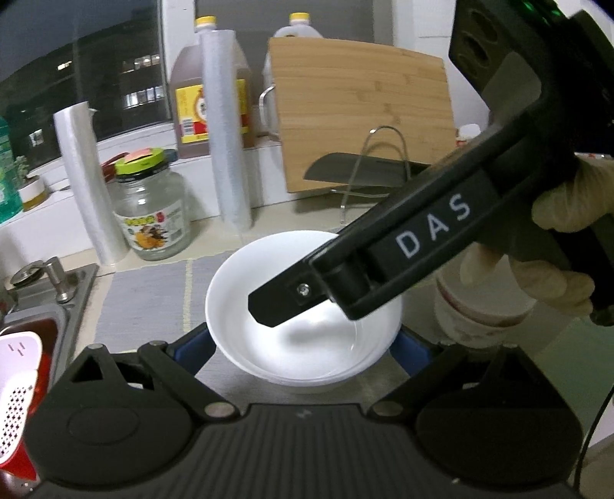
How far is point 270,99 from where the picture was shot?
382mm

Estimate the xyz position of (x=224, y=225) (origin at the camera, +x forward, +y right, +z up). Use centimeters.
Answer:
(42.1, -12.1, 5.0)

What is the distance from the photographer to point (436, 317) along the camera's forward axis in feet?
0.829

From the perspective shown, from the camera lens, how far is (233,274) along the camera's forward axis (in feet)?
0.563

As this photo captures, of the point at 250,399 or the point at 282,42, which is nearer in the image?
the point at 250,399

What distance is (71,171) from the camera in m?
0.278

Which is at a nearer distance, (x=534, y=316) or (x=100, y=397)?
(x=100, y=397)

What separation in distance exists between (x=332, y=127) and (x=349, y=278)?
39.0 cm

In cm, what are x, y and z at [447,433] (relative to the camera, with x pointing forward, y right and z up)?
(4.7, 3.0, -3.7)

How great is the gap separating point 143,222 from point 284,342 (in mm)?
260

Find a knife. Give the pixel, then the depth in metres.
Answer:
(361, 174), 0.421 metres

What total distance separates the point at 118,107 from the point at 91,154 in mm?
206

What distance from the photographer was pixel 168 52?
1.245 feet

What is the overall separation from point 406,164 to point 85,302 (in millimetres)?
522

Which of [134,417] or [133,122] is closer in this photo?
[134,417]

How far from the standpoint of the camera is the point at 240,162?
372 mm

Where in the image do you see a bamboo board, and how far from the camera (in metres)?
(361, 115), 0.405 metres

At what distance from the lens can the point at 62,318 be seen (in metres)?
0.271

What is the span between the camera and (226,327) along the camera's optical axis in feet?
0.479

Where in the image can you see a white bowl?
(269, 276)
